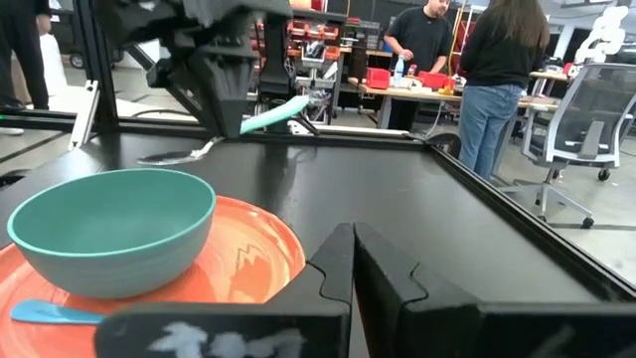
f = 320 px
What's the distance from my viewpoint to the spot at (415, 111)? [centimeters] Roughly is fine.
256 centimeters
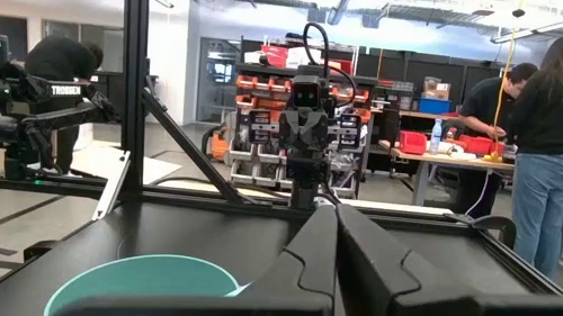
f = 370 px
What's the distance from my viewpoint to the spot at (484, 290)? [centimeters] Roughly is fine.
51 centimeters
